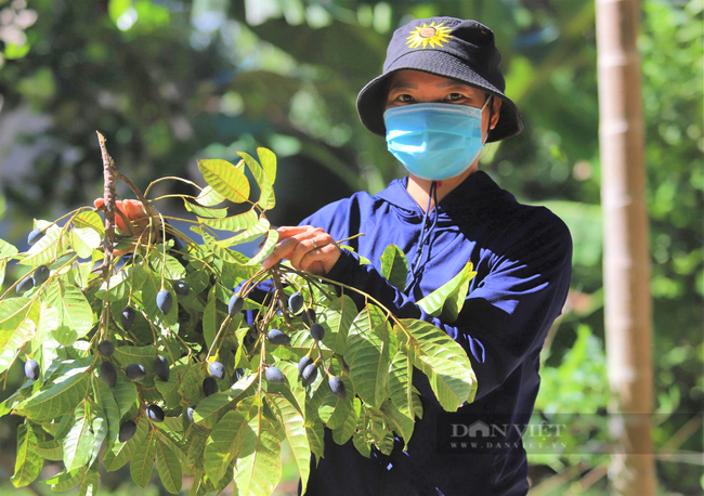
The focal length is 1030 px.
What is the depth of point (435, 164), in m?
1.46
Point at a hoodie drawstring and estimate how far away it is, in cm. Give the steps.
Pixel: (425, 233)
Edge pixels: (412, 285), (437, 181)
Size in the image = √((437 − 412)² + (285 − 181)²) = 107 px
Physical size ≈ 14.8 cm
Distance from the camera = focal length × physical size ÷ size in the image = 1030 × 14.8 ÷ 107 = 142.5 cm
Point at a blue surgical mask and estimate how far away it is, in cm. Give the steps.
Pixel: (434, 138)
Edge pixels: (387, 135), (483, 140)
Size in the image = √((483 − 387)² + (140 − 135)²) = 96 px
Physical size ≈ 13.7 cm
Distance from the camera = focal length × physical size ÷ size in the image = 1030 × 13.7 ÷ 96 = 147.0 cm
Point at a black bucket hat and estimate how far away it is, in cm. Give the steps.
Pixel: (442, 61)
Edge pixels: (383, 65), (500, 69)
Size in the image = √((500 − 383)² + (69 − 65)²) = 117 px
Physical size ≈ 15.9 cm
Distance from the camera = focal length × physical size ÷ size in the image = 1030 × 15.9 ÷ 117 = 140.0 cm
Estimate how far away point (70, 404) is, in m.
1.09
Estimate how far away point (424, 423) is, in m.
1.35
